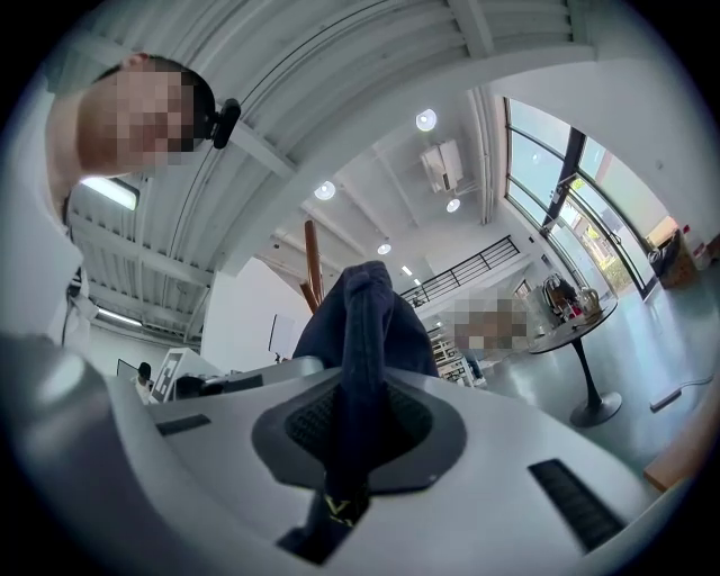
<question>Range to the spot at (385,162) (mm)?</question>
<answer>4186</answer>
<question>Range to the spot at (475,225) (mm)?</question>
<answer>5319</answer>
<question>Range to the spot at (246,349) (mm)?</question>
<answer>1762</answer>
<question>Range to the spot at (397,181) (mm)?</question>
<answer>4636</answer>
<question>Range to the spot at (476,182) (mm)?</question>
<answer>4271</answer>
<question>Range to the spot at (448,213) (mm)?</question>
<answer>5638</answer>
